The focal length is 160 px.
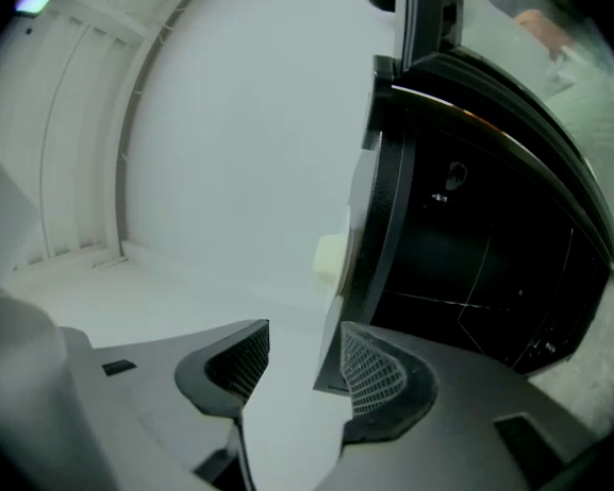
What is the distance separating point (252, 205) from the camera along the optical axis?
67.3 cm

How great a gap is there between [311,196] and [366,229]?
0.516 metres

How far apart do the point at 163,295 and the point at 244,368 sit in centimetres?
107.2

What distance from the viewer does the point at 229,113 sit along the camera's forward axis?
61.7cm

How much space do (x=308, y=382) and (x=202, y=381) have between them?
63.8 cm

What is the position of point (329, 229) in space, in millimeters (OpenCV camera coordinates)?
(87, -64, 619)

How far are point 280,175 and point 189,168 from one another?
55.6 centimetres

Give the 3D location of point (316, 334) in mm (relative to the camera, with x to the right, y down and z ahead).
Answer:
(47, 419, 700)

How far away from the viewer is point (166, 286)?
0.822 metres

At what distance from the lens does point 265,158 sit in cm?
62.6

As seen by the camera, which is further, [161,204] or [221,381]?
[161,204]

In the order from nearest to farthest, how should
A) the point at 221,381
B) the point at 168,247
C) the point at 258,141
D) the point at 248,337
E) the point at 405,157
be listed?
1. the point at 221,381
2. the point at 248,337
3. the point at 405,157
4. the point at 258,141
5. the point at 168,247

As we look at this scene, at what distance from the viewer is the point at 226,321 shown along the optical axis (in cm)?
70.3

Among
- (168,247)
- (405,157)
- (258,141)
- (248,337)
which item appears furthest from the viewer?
(168,247)

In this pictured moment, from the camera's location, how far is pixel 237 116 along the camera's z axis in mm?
612

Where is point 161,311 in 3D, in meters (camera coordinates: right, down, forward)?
(-0.761, 0.348, 0.626)

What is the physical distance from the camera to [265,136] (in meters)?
0.608

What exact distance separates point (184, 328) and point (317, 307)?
2.079ft

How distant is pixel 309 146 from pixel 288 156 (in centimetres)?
9.2

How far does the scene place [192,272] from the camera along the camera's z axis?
817 millimetres

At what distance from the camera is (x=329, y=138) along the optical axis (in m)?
0.562

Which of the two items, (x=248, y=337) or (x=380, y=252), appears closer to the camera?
(x=248, y=337)
